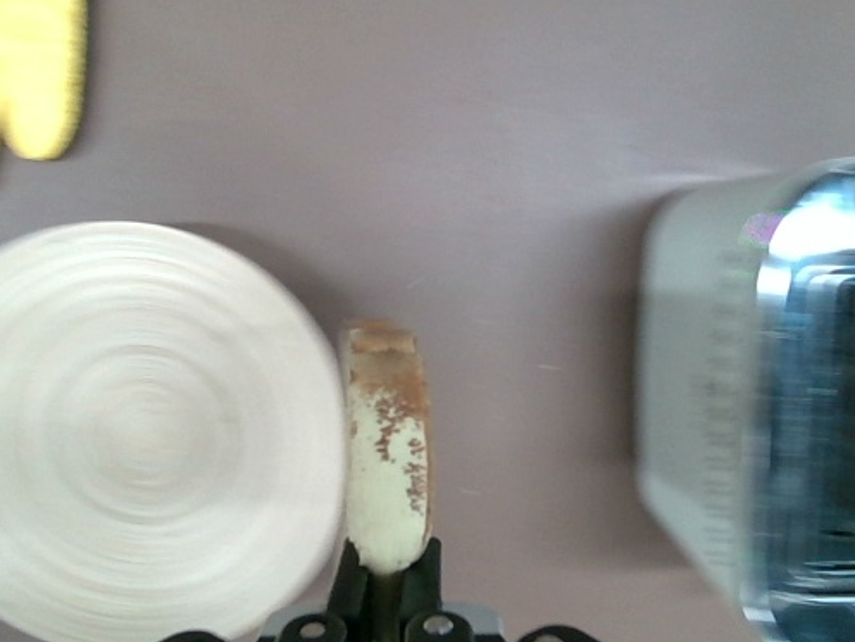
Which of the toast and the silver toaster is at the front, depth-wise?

The toast.

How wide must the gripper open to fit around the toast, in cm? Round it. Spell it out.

Two centimetres.

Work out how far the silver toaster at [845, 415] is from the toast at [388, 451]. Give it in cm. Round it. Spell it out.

Twenty-seven centimetres.

